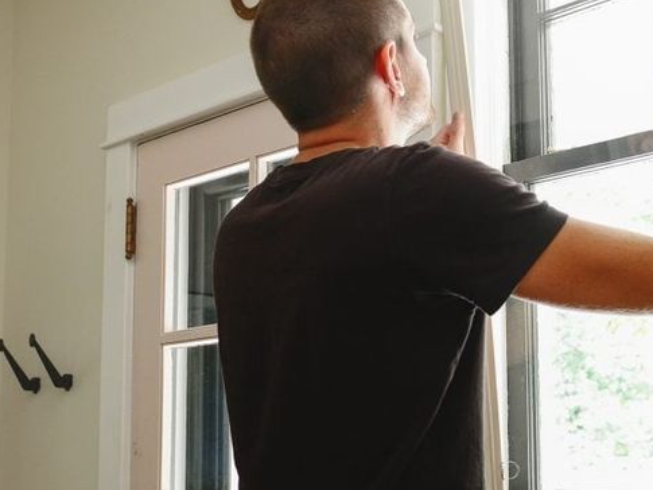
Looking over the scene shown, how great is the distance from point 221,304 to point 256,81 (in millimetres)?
1261

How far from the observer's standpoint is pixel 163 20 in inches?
123

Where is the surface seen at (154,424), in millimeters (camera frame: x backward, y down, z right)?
(-2989, 408, -392)

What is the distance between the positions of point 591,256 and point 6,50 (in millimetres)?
2804

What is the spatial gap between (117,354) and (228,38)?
2.64 feet

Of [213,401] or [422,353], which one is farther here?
[213,401]

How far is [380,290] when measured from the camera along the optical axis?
1345mm

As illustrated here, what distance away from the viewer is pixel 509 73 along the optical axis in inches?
78.3

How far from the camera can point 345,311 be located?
136cm

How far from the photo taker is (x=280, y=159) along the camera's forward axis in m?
2.70

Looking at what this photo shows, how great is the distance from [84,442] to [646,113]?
190 centimetres

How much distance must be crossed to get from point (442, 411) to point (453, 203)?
0.75 ft

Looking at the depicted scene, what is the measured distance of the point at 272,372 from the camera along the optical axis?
1418 mm

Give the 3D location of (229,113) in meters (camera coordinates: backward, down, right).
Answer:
(-2.86, -0.29, -0.22)

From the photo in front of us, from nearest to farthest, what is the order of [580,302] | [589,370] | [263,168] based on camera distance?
1. [580,302]
2. [589,370]
3. [263,168]

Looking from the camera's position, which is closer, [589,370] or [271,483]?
[271,483]

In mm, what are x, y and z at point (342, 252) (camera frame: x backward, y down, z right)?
(-1342, 7, 17)

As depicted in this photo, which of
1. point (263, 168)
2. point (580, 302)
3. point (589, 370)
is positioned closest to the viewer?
point (580, 302)

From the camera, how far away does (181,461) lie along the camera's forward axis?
2.91 m

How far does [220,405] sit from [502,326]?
3.21ft

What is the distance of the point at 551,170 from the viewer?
1933 millimetres

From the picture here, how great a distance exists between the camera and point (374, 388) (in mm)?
1346
